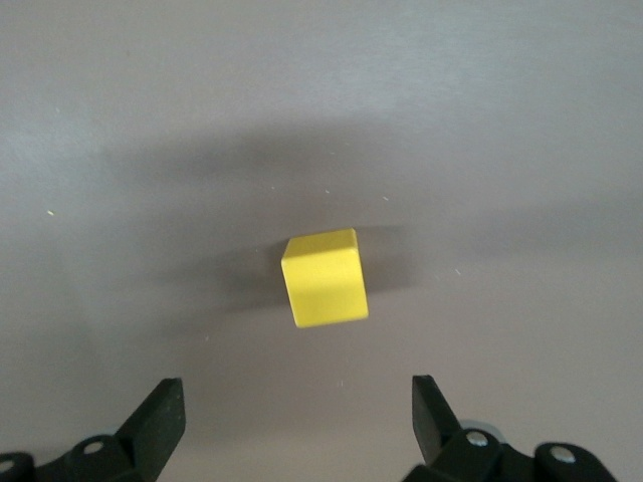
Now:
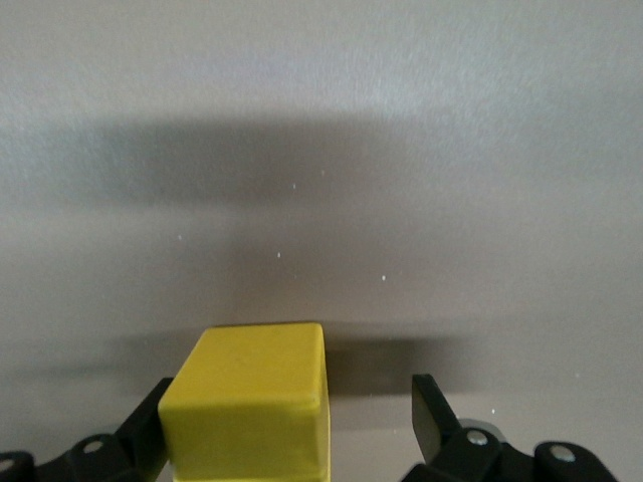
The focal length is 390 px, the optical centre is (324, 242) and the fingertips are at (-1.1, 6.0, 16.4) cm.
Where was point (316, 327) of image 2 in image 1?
[351, 230]
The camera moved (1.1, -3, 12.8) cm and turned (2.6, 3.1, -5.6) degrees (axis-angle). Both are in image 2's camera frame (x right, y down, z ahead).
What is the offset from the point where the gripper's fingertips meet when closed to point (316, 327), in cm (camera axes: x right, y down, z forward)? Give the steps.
Same point in image 1: (351, 230)
Lens distortion: small
With the camera's turn undone = (351, 230) rotated by (-2.6, -3.1, 5.6) degrees = (330, 249)
Parallax in y = 249 - 327 = -78 px
Pixels from centre = 249 - 242 = 7 px
Depth = (focal length × move down - pixels from centre × move ahead) / parallax = (390 × (-3) - 7 × 12.8) / (-78) = (-1170 - 89.6) / (-78) = -1259.6 / (-78) = 16.1 cm
Right of the camera = (x - centre x) × depth / focal length = (316 - 324) × 16.1 / 390 = -0.3 cm
Down from the camera = (y - centre y) × depth / focal length = (327 - 242) × 16.1 / 390 = 3.5 cm
Offset = (right, down, depth) - fingertips = (-0.3, 3.5, 16.1) - (-1.1, 6.0, 16.4) = (0.8, -2.5, -0.3) cm
Is that point where the fingertips would close? no
